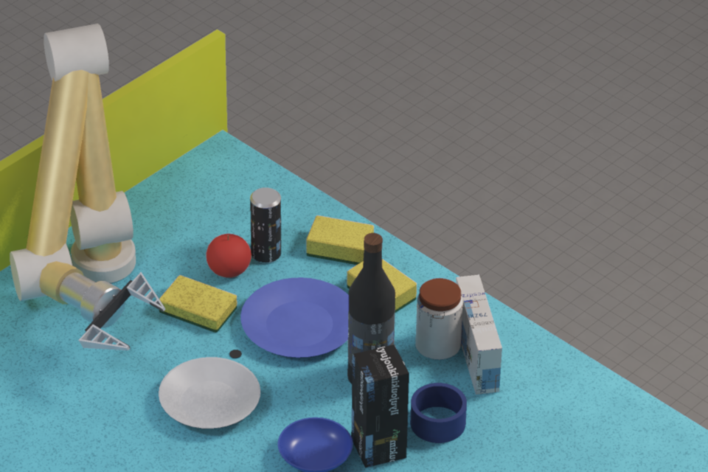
How far is the box at pixel (x=380, y=405) away from the plate at pixel (x=297, y=317), in centimeters? Answer in a sentence. Answer: distance from the box at pixel (x=380, y=405) to the plate at pixel (x=297, y=317) is roughly 39 cm
How much is the distance from the bowl at pixel (x=315, y=444) to the surface at (x=434, y=405), in centimeters? Answer in a sentence. Answer: A string stretched from the bowl at pixel (x=315, y=444) to the surface at (x=434, y=405) would measure 21 cm.
I want to know how far the box at pixel (x=380, y=405) is from the camera. Give it in centimeters. Answer in a sentence. Answer: From the viewpoint of this photo, the box at pixel (x=380, y=405) is 437 cm away.
Quick check: how far is the surface at (x=114, y=223) from the surface at (x=119, y=248), in centimeters? Answer in a sentence. Answer: The actual distance between the surface at (x=114, y=223) and the surface at (x=119, y=248) is close to 7 cm.
Give an estimate of the distance between the surface at (x=18, y=273) and the surface at (x=57, y=456). Give it in centimeters. Answer in a sentence. Answer: The straight-line distance between the surface at (x=18, y=273) and the surface at (x=57, y=456) is 34 cm.
Tell me if the plate at pixel (x=297, y=317) is beyond 300 cm from the camera. (yes/no) Answer: Yes.
Check: the surface at (x=114, y=223) nearer than 900 cm to camera? (yes/no) Answer: Yes.
Along the viewing direction, how far away is the bowl at pixel (x=315, y=444), in centimeters? Answer in a sentence. Answer: The bowl at pixel (x=315, y=444) sits 449 cm from the camera.
